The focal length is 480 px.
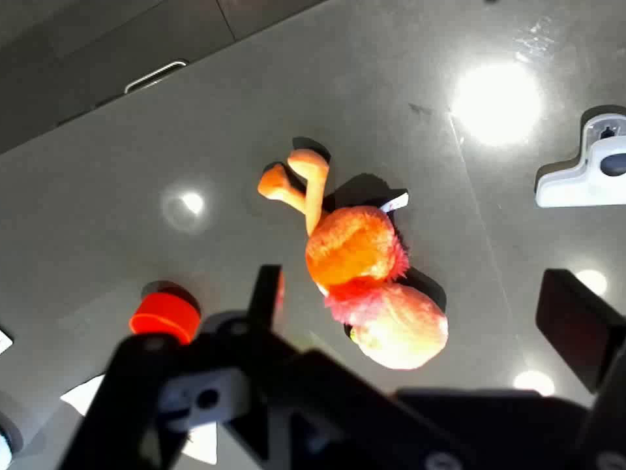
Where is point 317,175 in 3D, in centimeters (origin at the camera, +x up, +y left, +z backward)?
(4.9, -0.4, -39.9)

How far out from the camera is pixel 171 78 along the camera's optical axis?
424mm

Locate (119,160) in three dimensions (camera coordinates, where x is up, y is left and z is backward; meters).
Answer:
(0.074, 0.193, -0.483)

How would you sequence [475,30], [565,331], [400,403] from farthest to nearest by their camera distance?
[475,30]
[565,331]
[400,403]

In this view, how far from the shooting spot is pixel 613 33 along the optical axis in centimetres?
31.7

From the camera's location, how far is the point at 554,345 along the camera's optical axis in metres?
0.150

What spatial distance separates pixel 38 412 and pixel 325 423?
0.837 metres

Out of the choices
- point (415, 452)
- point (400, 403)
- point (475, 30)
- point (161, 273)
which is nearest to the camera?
point (415, 452)

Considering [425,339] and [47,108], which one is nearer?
[425,339]

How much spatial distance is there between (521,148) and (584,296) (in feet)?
0.871

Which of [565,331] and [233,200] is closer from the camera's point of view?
[565,331]

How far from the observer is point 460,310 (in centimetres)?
46.5

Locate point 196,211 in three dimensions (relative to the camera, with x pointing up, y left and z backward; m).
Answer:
(0.024, 0.117, -0.488)

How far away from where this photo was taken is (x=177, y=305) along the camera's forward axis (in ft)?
1.709

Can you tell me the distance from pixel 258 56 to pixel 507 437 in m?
0.366

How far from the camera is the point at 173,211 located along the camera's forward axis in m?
0.496

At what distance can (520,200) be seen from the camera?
0.392 meters

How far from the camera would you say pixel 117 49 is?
53.98 inches

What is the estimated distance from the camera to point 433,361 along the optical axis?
50.6cm

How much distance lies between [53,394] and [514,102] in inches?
28.70

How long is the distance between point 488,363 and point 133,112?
1.406 ft

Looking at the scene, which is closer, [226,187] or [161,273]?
[226,187]

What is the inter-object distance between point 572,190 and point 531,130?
2.16 inches
